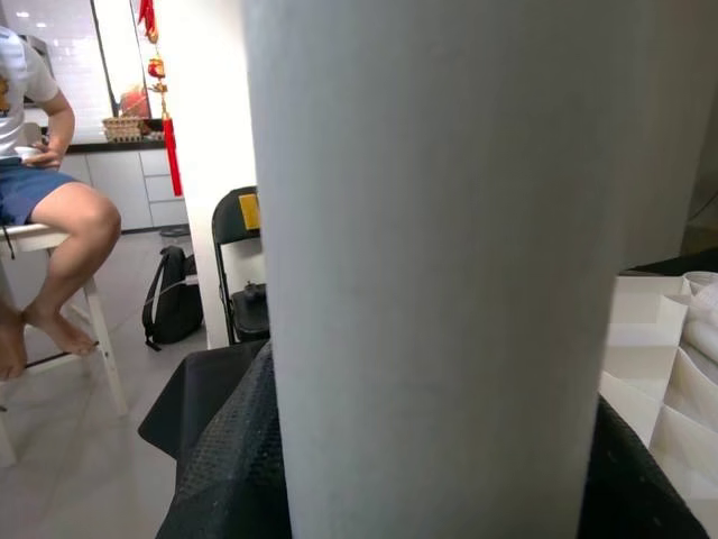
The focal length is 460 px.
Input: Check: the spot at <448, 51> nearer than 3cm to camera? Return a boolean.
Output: false
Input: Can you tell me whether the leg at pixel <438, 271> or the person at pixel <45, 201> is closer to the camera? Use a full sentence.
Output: Of the leg at pixel <438, 271> and the person at pixel <45, 201>, the one in front from the camera's view is the leg.
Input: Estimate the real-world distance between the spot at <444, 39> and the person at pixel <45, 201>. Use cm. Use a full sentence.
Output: The 3D distance between the spot at <444, 39> and the person at pixel <45, 201> comes to 115.1cm.
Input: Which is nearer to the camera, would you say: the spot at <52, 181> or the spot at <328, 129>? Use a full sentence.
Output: Of the spot at <52, 181> and the spot at <328, 129>, the lower depth value goes to the spot at <328, 129>.
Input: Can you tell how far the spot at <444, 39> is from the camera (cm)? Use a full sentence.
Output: In this image, the depth of the spot at <444, 39> is roughly 5.0cm.
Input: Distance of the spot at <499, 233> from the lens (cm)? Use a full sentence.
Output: In camera coordinates, the spot at <499, 233> has a depth of 5.5cm.
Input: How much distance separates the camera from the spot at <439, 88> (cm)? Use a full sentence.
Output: Relative to the camera, the spot at <439, 88> sits at a depth of 5.1cm.
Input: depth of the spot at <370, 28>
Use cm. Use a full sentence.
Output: The camera sees the spot at <370, 28> at a depth of 5.1cm.
